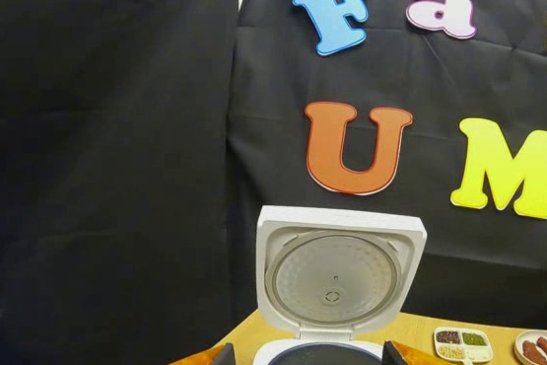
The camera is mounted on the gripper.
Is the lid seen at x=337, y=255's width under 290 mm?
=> yes
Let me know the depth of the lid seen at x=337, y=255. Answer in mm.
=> 413 mm
